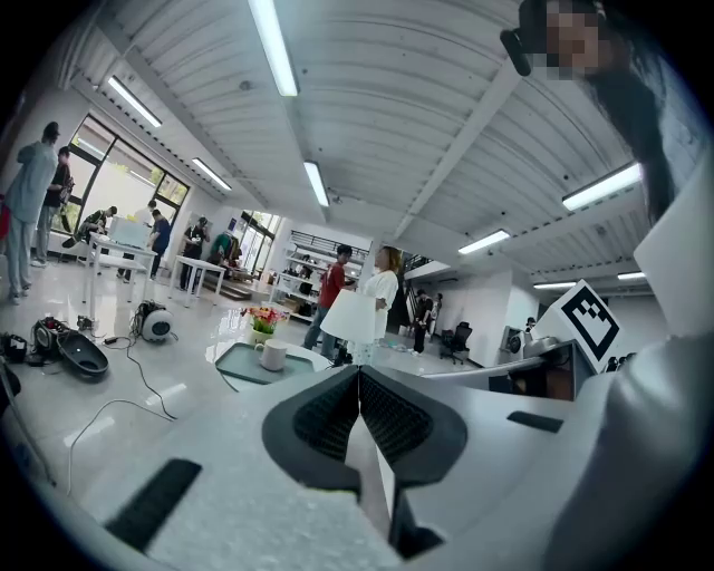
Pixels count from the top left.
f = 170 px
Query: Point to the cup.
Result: (272, 355)
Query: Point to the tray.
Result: (239, 365)
